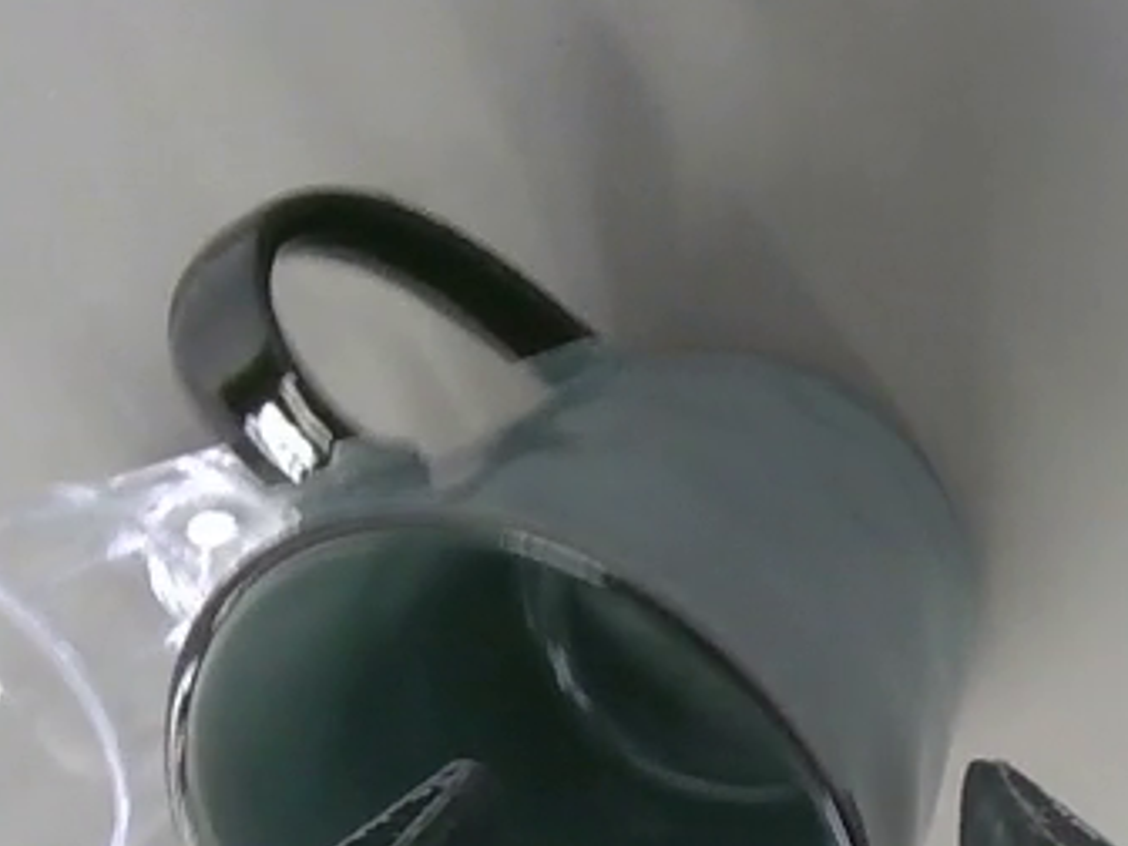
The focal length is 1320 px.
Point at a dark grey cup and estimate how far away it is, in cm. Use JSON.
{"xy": [683, 602], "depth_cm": 13.1}
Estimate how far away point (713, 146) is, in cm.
19.6
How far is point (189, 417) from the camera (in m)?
0.25
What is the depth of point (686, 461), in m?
0.16
